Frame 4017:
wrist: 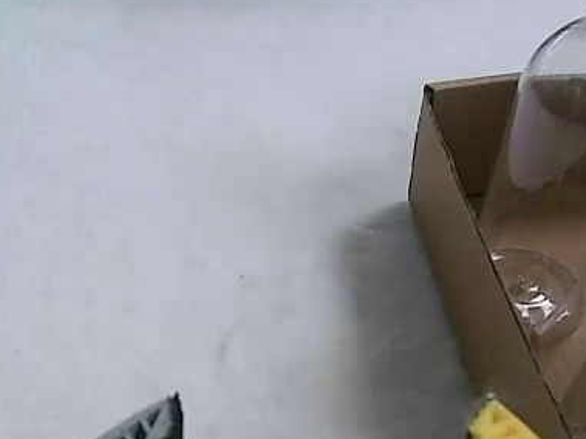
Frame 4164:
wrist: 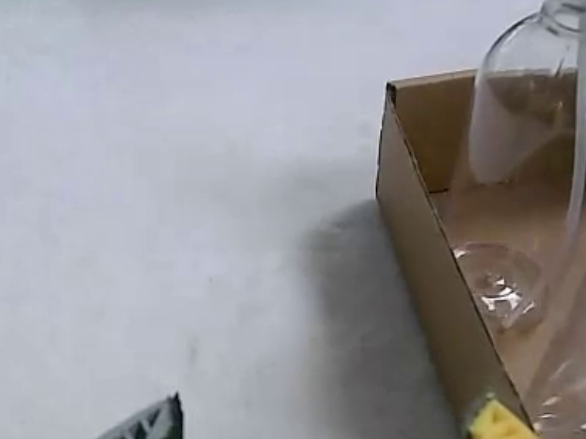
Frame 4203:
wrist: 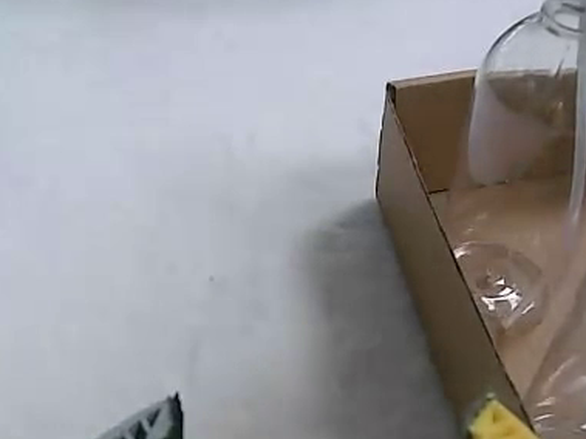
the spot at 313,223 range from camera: 30cm.
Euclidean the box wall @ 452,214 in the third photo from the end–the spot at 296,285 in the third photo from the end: 7cm.
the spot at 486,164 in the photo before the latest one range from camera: 22cm.
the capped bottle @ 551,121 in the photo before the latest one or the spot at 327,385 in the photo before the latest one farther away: The spot at 327,385 in the photo before the latest one.
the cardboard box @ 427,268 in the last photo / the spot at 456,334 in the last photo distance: 3cm.
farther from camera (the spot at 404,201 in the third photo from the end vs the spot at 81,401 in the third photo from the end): The spot at 404,201 in the third photo from the end.
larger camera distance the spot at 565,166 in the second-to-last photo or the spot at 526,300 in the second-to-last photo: The spot at 526,300 in the second-to-last photo.
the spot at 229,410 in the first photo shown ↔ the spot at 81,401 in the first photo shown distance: 5cm.
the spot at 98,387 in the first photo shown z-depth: 25cm.
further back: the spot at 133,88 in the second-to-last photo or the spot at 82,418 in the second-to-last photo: The spot at 133,88 in the second-to-last photo.
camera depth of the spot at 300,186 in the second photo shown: 32cm.
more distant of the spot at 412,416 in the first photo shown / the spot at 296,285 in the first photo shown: The spot at 296,285 in the first photo shown.
